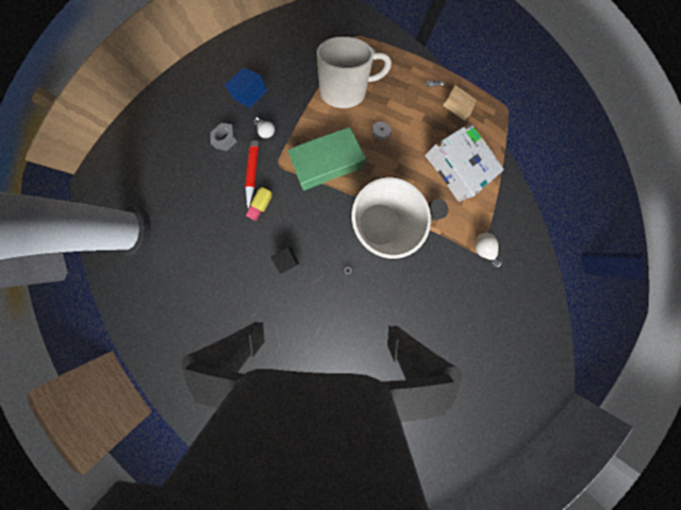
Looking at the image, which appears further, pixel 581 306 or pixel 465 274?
pixel 581 306

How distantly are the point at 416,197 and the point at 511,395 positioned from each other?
1.562 ft

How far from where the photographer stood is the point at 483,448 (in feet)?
1.118

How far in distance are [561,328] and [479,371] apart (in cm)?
25.9

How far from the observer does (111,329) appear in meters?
0.310

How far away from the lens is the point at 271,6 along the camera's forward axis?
0.327 m

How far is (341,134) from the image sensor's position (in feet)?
0.929

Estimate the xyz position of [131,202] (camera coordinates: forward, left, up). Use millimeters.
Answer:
(308, 403, 101)

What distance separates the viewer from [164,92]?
1.000 ft

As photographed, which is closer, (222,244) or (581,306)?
(222,244)

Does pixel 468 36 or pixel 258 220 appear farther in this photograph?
pixel 468 36

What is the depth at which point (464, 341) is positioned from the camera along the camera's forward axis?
0.331m

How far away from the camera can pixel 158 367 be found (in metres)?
0.315

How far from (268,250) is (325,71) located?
263 millimetres

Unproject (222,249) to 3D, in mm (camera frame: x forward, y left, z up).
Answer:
(317, 176, 9)

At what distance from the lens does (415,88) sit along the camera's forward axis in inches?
12.55

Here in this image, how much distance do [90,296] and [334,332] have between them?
2.307m

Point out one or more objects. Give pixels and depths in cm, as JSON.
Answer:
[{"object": "plug", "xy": [259, 203], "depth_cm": 29.9}, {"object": "block", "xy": [327, 157], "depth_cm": 28.3}, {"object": "gear", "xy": [381, 130], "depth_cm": 31.6}, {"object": "marker", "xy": [251, 169], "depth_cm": 30.2}, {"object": "cube", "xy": [285, 259], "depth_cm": 29.4}, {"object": "cup", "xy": [391, 218], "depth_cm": 31.7}]
